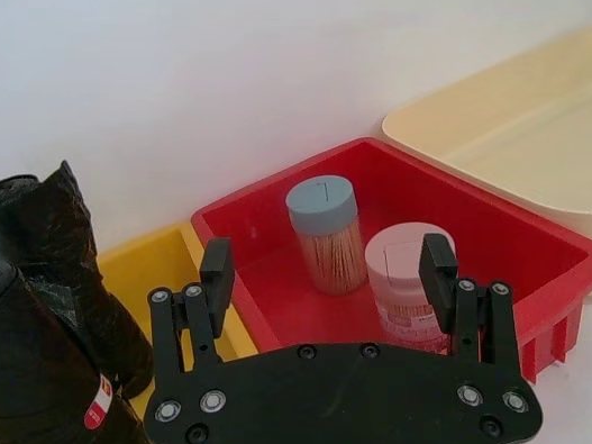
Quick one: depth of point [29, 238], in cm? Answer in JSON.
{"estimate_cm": 23.9}

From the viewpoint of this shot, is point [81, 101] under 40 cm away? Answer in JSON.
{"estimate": true}

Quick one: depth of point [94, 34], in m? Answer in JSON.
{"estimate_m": 0.309}

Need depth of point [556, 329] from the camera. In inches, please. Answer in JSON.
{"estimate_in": 9.4}

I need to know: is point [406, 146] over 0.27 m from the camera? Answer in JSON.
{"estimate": true}

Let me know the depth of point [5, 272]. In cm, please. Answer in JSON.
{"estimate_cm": 16.7}

